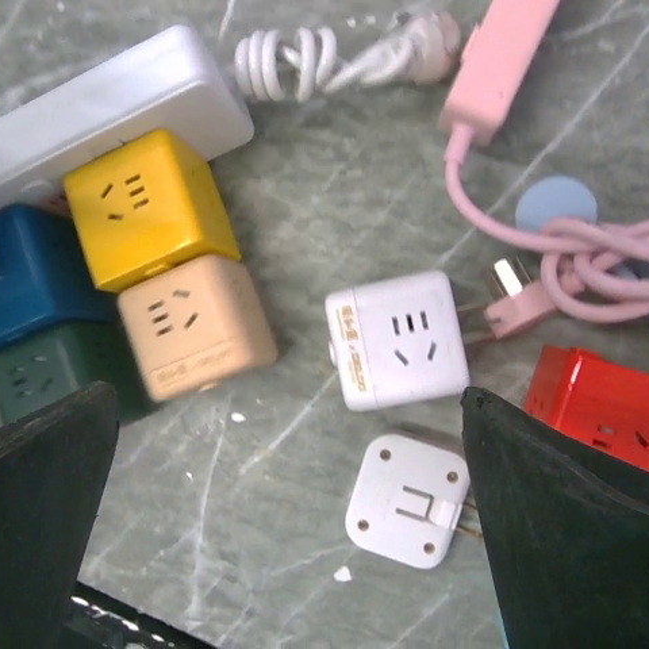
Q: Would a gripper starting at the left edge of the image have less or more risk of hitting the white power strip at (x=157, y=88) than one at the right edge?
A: more
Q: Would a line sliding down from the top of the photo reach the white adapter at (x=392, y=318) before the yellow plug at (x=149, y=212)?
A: no
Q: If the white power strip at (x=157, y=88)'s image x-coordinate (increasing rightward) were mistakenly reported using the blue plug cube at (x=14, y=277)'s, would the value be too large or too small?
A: too small
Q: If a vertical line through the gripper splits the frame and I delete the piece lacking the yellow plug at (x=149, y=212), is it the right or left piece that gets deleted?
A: right
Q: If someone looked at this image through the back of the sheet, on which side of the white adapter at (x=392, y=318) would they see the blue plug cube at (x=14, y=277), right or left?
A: right
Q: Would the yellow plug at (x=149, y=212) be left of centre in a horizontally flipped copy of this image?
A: no
